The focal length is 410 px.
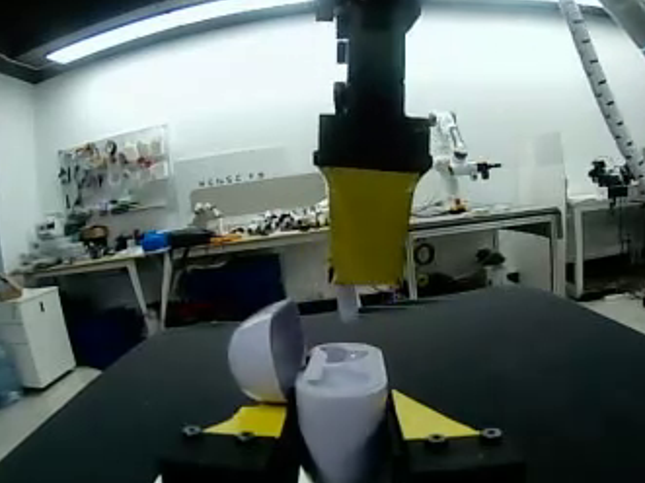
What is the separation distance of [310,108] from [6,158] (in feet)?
8.944

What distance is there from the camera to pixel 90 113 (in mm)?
3126

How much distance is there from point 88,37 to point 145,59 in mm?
649

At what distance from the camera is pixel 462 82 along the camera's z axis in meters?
2.947

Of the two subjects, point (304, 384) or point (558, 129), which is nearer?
point (304, 384)

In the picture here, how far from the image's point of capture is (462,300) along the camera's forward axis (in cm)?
64.9

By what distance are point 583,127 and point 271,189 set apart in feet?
8.710

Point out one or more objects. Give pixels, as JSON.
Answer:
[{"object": "small white earbud", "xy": [347, 304]}]

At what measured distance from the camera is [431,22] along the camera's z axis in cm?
294.1

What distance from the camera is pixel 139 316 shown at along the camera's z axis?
276.2 centimetres

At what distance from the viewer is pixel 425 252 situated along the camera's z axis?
269.0 centimetres

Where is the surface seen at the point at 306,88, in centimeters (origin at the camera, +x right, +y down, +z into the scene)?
(-13.1, -118.5, 303.8)

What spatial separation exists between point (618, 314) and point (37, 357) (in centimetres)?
379.7

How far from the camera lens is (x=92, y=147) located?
3.122 m

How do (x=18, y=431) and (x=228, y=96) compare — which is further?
(x=228, y=96)

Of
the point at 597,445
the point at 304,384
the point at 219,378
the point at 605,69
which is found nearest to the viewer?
the point at 304,384

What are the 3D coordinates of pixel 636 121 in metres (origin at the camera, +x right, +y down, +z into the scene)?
(2.832, -1.103, 2.823)

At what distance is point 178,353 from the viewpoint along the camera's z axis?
0.566 meters
